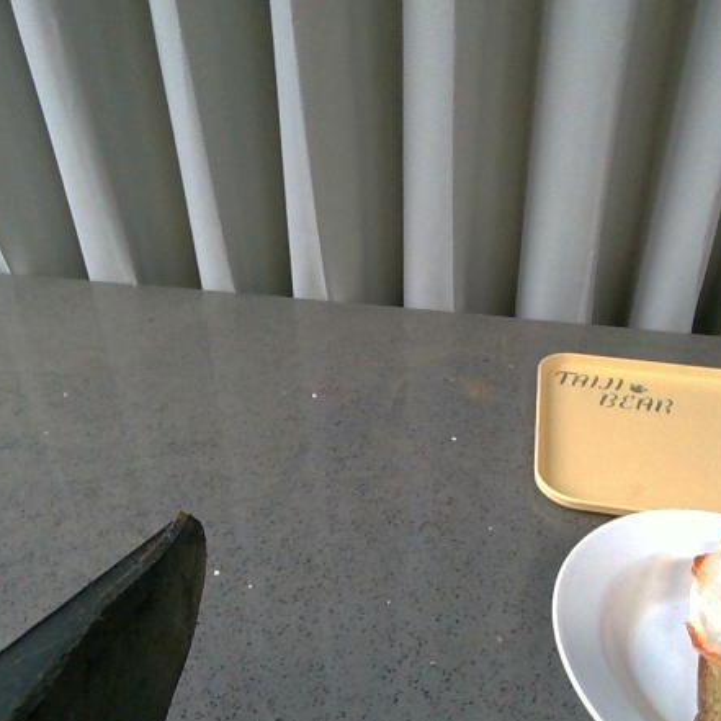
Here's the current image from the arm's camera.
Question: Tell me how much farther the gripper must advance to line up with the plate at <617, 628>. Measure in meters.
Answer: 0.178 meters.

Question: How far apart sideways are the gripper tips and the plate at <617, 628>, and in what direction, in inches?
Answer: It comes to 4.5 inches right.

